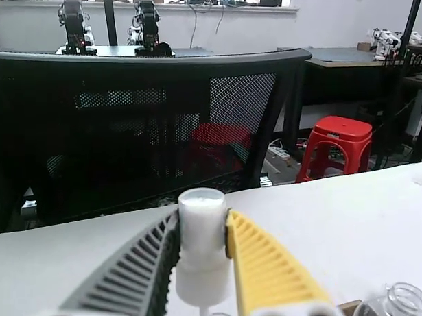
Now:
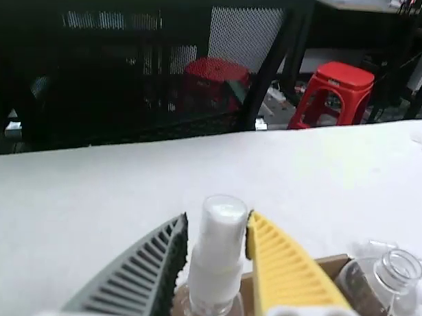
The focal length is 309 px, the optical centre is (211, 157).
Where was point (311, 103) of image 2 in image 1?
[314, 158]
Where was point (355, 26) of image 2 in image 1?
[345, 83]
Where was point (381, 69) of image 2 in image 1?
[378, 119]
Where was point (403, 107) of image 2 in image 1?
[407, 153]
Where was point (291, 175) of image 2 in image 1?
[299, 226]
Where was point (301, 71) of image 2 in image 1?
[301, 128]
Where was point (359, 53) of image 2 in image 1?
[354, 106]
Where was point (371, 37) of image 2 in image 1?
[362, 91]
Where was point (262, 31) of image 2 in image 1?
[255, 97]
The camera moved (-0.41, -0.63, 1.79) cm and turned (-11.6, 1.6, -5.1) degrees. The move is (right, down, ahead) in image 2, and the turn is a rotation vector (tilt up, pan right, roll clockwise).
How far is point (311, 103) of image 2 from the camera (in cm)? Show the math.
In image 1: (314, 158)
Lens distortion: small
With the camera's turn undone = (314, 158) rotated by (11.6, -1.6, 5.1) degrees = (308, 104)
Shift in x = 308 − 311 = -3 px, too small to triangulate
Depth by eye ≈ 170.6 cm
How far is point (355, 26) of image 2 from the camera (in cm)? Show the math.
In image 1: (345, 83)
Lens distortion: small
With the camera's turn undone = (345, 83) rotated by (11.6, -1.6, 5.1) degrees = (353, 27)
Shift in x = 353 − 355 = -2 px, too small to triangulate
Depth by eye ≈ 195.2 cm
